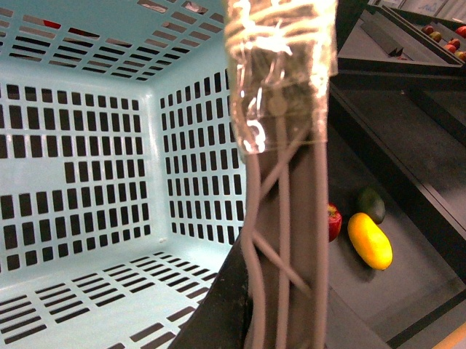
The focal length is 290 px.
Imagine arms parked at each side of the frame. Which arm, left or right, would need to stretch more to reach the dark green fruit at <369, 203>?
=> Left
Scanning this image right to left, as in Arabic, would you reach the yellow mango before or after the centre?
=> Before
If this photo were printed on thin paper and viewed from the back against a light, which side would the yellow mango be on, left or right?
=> Left
